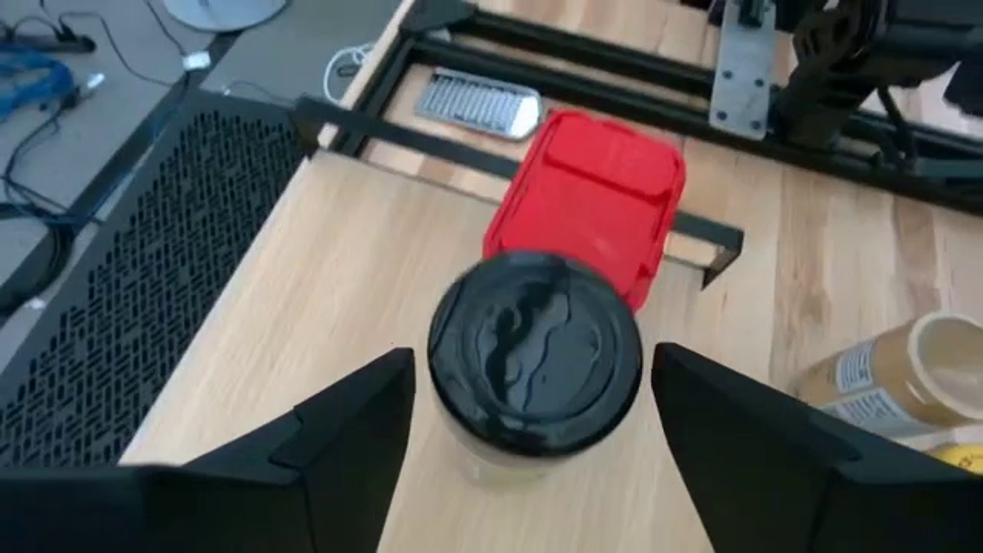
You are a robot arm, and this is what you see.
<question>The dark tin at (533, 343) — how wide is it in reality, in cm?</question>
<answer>My estimate is 4 centimetres.</answer>
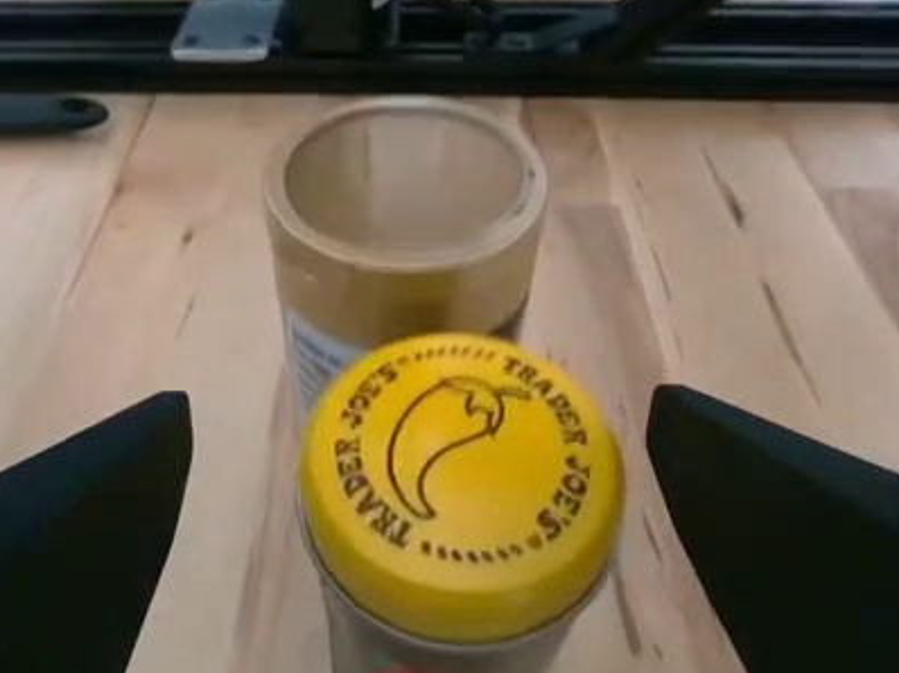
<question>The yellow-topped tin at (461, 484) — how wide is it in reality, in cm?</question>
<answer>My estimate is 5 centimetres.</answer>
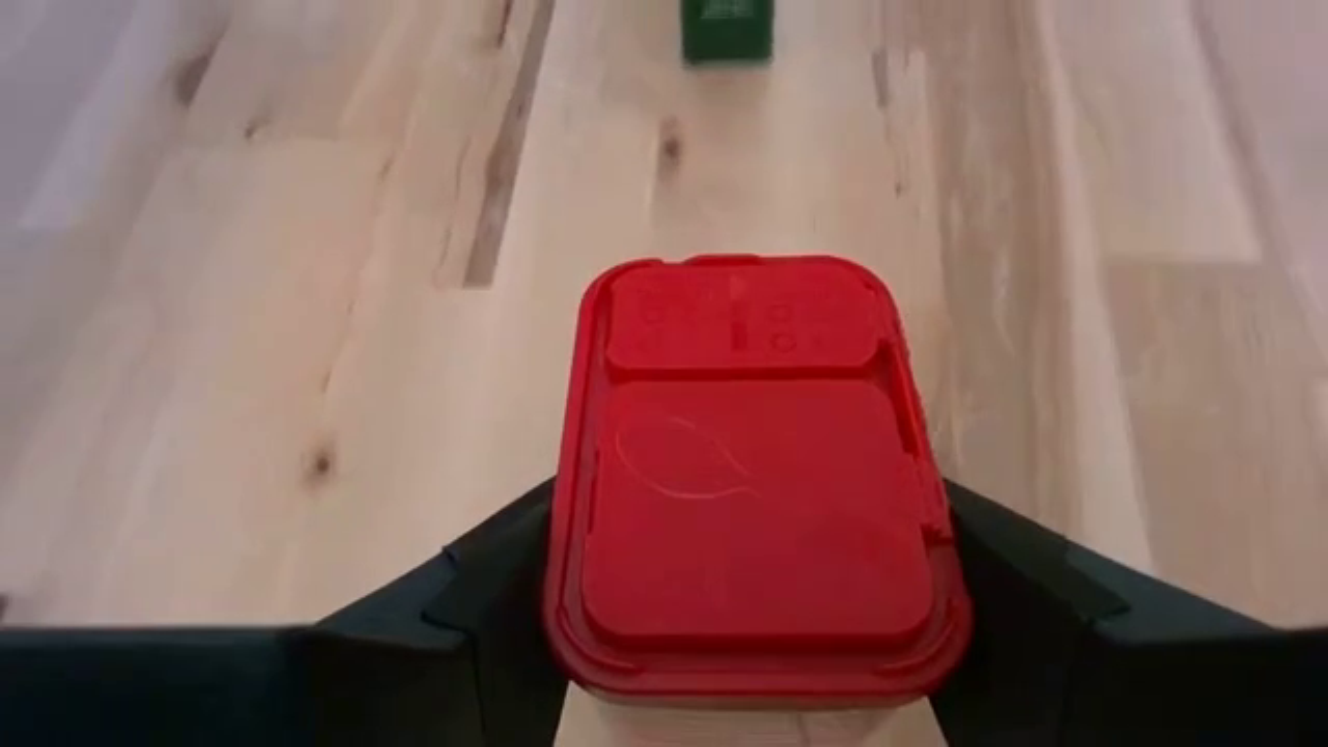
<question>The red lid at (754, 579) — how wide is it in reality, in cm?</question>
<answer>My estimate is 5 centimetres.</answer>
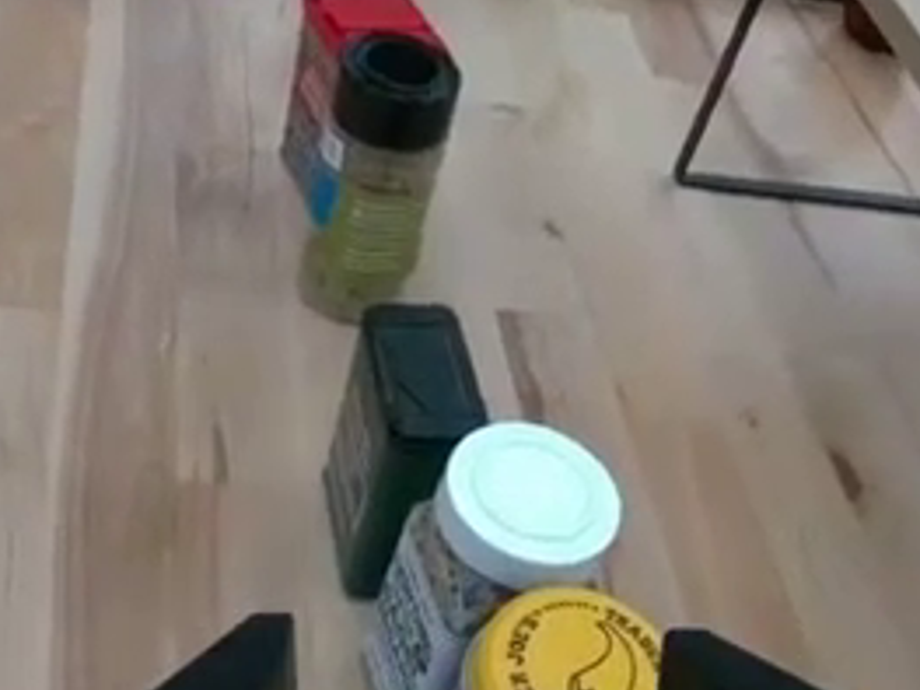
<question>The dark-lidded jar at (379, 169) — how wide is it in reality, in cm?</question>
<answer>My estimate is 4 centimetres.</answer>
